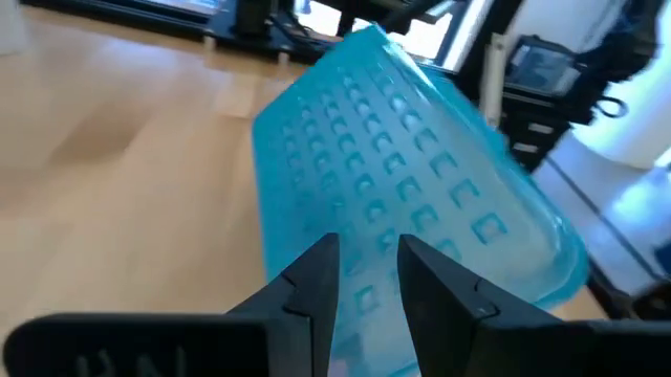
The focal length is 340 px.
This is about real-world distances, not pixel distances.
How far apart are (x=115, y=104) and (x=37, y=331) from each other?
0.378 metres

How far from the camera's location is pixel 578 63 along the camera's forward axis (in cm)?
60.1

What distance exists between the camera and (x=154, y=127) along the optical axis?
329mm

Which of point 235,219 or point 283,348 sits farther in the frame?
point 235,219

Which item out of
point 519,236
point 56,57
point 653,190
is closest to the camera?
point 519,236

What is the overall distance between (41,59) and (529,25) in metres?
3.283

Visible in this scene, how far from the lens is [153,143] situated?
0.310 meters

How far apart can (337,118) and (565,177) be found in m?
2.653

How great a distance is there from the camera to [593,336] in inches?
1.33

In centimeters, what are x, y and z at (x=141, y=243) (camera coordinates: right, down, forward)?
(-13.5, 3.5, 23.1)

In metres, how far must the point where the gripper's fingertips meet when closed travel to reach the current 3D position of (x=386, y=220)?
0.035

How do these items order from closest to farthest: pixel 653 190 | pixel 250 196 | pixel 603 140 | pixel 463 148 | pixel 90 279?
pixel 463 148 → pixel 90 279 → pixel 250 196 → pixel 653 190 → pixel 603 140

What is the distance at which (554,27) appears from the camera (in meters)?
2.750

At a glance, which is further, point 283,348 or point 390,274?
point 390,274

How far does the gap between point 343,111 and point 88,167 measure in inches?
8.69

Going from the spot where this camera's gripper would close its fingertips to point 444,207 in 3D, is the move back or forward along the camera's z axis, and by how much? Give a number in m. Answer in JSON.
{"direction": "forward", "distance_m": 0.022}

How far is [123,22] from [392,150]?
0.520 meters

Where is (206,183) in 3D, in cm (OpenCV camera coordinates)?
(-11.3, -0.7, 28.8)

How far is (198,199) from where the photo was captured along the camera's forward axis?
0.895ft

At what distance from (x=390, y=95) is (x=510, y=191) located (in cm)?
8.0

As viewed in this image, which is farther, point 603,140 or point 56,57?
point 603,140

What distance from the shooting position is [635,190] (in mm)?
2442

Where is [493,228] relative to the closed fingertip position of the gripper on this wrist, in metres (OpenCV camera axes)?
(0.044, -0.006, 0.009)

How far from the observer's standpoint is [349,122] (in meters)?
0.182

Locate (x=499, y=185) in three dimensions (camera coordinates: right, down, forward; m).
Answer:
(0.059, -0.002, 0.124)

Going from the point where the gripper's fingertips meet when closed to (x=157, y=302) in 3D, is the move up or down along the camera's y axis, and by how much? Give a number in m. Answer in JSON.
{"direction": "down", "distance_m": 0.048}

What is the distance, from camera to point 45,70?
0.354 metres
